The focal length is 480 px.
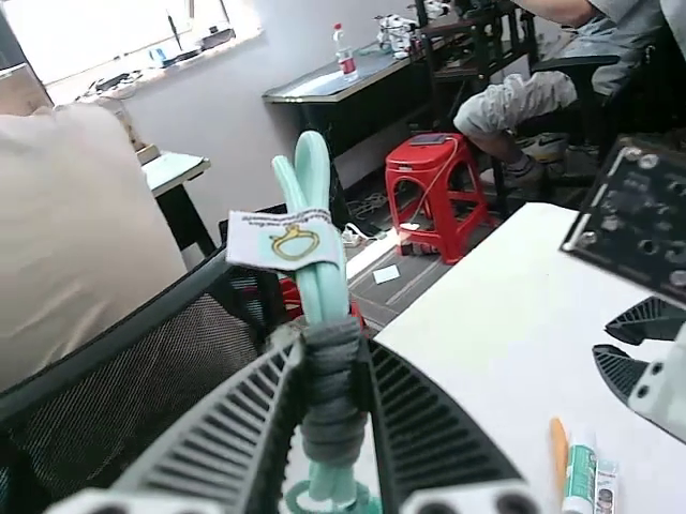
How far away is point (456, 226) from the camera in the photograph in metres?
2.029

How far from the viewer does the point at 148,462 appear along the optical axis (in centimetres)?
8.6

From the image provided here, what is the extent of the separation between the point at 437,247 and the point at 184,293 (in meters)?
1.670

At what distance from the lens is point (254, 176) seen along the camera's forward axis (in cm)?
252.7

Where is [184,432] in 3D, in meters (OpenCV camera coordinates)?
(-0.031, 0.033, 0.094)

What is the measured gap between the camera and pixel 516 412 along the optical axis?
45.8cm

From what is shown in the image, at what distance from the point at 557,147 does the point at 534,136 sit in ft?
0.340

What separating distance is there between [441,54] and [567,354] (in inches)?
76.19

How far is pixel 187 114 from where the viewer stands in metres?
2.270

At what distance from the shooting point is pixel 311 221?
0.138 metres

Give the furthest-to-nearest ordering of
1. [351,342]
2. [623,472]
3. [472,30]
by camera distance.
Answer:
[472,30] > [623,472] > [351,342]

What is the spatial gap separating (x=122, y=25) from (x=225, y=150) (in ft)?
2.212

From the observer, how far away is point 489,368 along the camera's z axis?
51.2cm

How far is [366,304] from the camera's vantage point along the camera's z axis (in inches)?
79.49

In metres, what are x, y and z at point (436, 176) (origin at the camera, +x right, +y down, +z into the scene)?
(0.372, -0.333, 1.944)

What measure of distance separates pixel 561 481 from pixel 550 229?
0.373 meters

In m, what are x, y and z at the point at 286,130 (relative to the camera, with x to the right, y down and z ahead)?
(-0.302, -0.678, 2.545)

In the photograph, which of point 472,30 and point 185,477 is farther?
point 472,30

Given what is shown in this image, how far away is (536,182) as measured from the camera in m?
2.086

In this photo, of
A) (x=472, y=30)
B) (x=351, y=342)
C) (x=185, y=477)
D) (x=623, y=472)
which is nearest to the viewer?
(x=185, y=477)

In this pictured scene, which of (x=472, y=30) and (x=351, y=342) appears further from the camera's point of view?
(x=472, y=30)

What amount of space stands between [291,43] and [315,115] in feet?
1.397
